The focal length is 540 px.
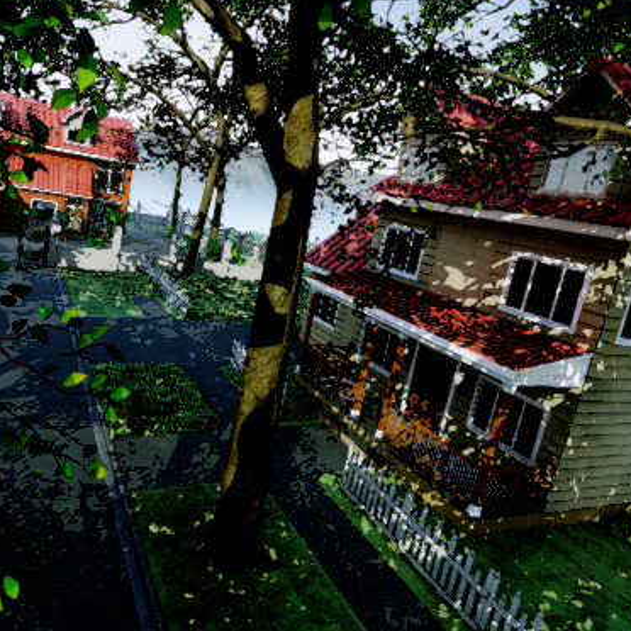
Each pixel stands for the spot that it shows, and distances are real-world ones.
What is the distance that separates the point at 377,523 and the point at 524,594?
2.67 meters

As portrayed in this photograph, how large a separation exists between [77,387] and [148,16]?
2552 centimetres

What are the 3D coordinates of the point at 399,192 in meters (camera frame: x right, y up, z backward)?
(2.39, 3.60, -16.02)

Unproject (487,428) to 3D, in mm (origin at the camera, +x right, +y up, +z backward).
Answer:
(3994, -2640, -13217)

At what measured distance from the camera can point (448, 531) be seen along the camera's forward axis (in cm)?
1099

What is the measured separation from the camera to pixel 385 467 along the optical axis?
41.8ft

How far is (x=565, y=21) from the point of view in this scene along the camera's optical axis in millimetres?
10519

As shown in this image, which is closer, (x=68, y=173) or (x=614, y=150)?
(x=614, y=150)

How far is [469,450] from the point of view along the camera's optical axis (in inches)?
537

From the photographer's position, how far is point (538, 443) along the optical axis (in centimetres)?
1199

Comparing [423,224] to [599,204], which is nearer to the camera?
[599,204]

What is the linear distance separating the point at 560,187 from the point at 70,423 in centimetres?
1208

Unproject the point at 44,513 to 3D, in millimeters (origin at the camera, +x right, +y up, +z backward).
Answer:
(-4664, -3390, -9013)

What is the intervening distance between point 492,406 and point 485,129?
702cm

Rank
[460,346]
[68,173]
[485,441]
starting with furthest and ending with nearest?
[68,173], [485,441], [460,346]

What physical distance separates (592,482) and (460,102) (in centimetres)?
889

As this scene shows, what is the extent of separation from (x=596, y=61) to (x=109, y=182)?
37313 mm

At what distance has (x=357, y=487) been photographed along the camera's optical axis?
12.0 meters

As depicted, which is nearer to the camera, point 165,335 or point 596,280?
point 596,280

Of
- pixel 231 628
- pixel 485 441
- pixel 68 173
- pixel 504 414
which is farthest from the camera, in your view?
pixel 68 173

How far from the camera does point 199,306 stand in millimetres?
24526

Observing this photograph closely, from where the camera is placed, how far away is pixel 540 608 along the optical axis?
9356 mm

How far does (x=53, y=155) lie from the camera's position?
38.6 m
